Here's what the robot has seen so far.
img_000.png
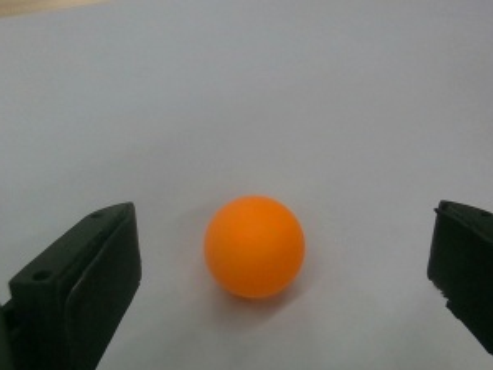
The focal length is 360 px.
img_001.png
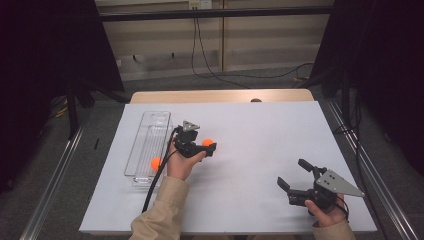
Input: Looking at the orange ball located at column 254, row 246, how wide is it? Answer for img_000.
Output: 3.9 cm
